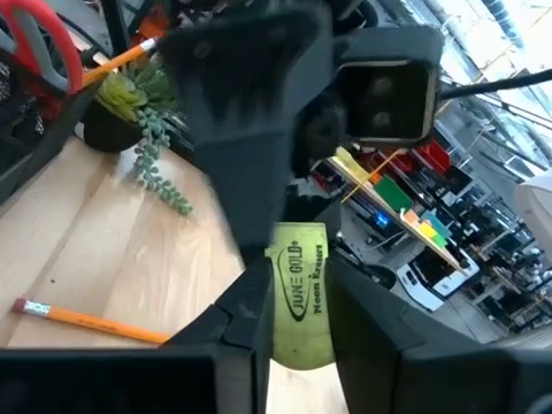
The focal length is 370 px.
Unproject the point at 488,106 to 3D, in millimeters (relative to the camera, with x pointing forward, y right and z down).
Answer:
(4513, 2526, -1202)

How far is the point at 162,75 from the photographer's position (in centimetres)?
42.3

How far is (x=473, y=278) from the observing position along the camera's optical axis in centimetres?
410.6

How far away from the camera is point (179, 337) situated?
62mm

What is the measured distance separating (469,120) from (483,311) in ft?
7.674

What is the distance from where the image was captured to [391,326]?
0.065 m

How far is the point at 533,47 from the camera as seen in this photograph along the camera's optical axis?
381.4 centimetres

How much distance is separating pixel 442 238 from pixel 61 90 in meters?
3.021

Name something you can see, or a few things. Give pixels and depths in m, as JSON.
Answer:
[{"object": "yellow-green marker", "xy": [296, 276], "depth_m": 0.100}, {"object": "orange pencil", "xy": [87, 322], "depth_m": 0.245}]

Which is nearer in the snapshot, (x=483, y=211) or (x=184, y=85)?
(x=184, y=85)

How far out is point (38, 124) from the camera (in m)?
0.267

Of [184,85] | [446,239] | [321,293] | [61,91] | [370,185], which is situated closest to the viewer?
[321,293]

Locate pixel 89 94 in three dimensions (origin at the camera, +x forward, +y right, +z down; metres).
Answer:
(0.317, -0.164, -0.098)

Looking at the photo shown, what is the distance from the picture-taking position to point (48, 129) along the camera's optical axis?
276 mm

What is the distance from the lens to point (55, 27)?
195 millimetres

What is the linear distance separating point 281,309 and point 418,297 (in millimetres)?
4260

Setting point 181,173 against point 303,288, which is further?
point 181,173

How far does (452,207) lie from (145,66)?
4439mm
